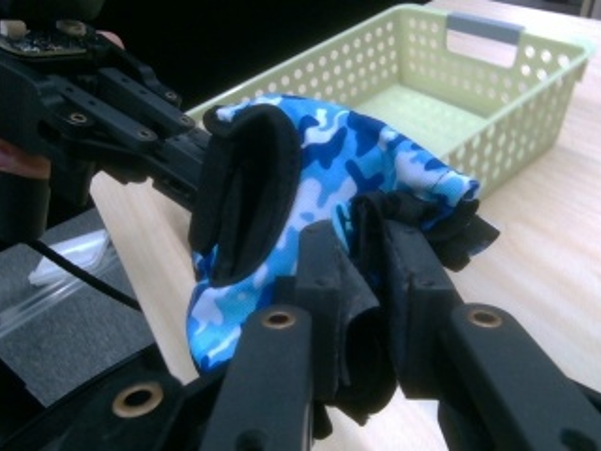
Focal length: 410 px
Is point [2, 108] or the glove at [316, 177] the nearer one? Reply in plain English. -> In the comparison between point [2, 108] and the glove at [316, 177], the closer to the camera is the glove at [316, 177].
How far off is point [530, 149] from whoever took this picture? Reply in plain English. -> In camera coordinates, point [530, 149] has a depth of 321 mm.
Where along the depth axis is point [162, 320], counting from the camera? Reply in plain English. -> The distance between the lens and point [162, 320] is 316 mm.
